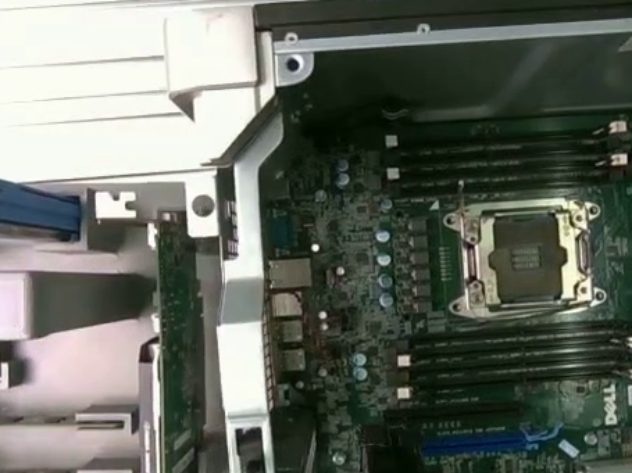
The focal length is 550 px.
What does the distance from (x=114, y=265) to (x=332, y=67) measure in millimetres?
223

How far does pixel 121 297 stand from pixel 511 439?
0.27 meters

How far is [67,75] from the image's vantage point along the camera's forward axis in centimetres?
39.7

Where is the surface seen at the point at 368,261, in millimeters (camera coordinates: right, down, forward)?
(34, 16, 353)

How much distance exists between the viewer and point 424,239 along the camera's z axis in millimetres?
345

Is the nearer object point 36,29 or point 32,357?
point 32,357

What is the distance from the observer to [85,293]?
29.1 centimetres

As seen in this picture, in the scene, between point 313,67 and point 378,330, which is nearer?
point 313,67

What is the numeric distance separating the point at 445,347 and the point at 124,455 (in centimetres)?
22.4

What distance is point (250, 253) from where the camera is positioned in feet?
0.73

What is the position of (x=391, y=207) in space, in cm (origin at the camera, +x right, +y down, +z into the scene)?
(4.9, -1.9, 35.3)

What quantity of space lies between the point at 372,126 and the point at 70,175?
21.0cm

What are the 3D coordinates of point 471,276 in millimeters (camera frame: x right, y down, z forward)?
(100, 26, 344)

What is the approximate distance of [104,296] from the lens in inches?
12.56

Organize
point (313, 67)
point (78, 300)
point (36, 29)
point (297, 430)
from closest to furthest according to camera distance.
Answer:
point (313, 67)
point (78, 300)
point (297, 430)
point (36, 29)

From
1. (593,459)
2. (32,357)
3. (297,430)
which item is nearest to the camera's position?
(297,430)

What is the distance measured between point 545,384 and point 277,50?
267mm

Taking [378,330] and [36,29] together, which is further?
[36,29]

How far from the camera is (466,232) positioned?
1.139 ft

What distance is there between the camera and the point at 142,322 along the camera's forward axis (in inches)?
14.60

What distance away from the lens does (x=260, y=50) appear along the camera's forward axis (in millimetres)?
214

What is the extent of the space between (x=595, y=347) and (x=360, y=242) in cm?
16.8

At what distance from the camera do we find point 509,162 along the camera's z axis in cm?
35.0
